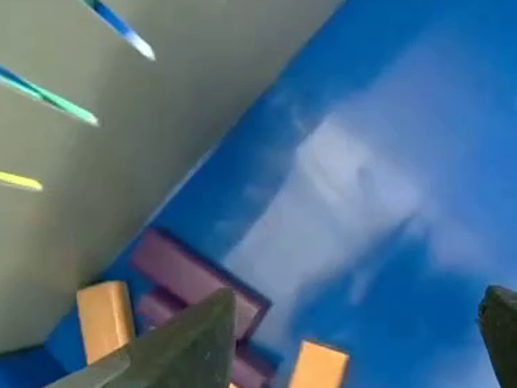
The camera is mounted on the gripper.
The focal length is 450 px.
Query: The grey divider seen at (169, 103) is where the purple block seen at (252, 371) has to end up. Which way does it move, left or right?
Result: left
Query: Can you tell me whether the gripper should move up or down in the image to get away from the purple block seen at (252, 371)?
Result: up
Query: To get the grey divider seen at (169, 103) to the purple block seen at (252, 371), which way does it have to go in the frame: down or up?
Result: down
